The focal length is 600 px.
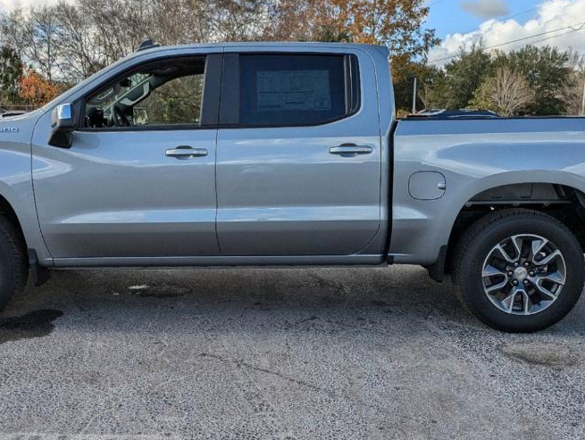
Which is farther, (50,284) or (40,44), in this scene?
(40,44)

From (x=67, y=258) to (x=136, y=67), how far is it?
1.46 m

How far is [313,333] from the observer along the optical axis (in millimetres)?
4294

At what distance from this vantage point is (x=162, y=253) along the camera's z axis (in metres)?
4.32

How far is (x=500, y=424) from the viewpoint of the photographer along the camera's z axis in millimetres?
3059

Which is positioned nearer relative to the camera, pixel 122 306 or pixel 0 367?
pixel 0 367

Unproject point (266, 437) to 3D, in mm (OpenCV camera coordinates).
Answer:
(-126, 1051, 2912)

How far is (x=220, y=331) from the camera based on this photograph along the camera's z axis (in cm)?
430

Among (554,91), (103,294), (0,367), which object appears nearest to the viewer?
(0,367)

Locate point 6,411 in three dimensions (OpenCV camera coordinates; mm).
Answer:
(-1491, 1001, 3122)

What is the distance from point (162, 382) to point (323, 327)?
1349 millimetres

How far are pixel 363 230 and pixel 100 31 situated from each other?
3323 cm

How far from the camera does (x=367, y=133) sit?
4198 mm

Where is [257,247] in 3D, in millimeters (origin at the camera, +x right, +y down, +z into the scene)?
(-250, 197, 4310)

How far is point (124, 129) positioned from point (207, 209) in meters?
0.81

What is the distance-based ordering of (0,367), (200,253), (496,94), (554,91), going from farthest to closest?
1. (554,91)
2. (496,94)
3. (200,253)
4. (0,367)

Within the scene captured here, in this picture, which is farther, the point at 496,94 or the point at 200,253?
the point at 496,94

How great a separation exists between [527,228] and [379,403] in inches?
69.9

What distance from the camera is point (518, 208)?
439 centimetres

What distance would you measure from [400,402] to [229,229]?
1680 mm

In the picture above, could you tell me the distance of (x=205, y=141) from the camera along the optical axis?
13.7ft

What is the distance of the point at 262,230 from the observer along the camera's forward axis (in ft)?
13.9

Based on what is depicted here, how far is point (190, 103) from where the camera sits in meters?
4.37
